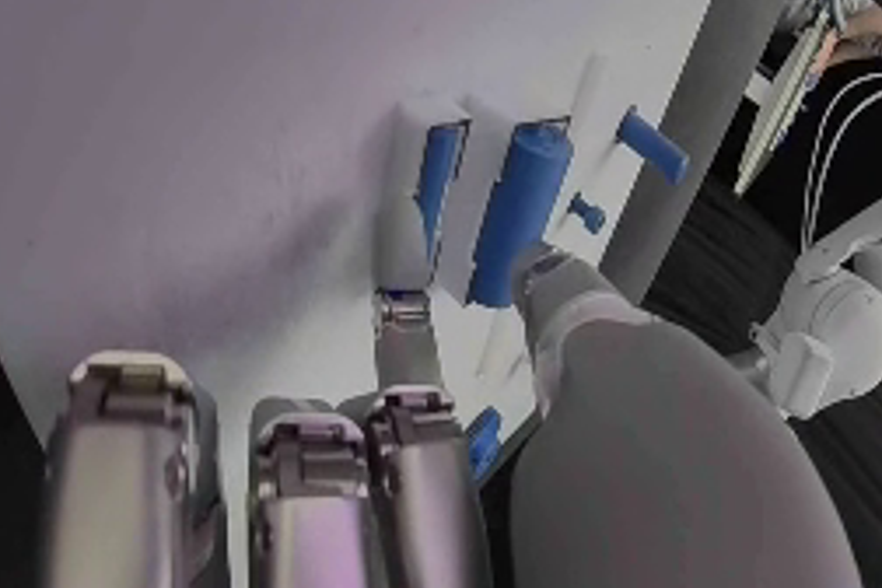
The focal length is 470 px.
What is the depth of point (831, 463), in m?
1.284
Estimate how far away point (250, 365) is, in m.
0.138
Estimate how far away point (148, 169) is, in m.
0.081
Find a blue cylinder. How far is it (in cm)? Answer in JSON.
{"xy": [533, 169], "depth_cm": 15.8}
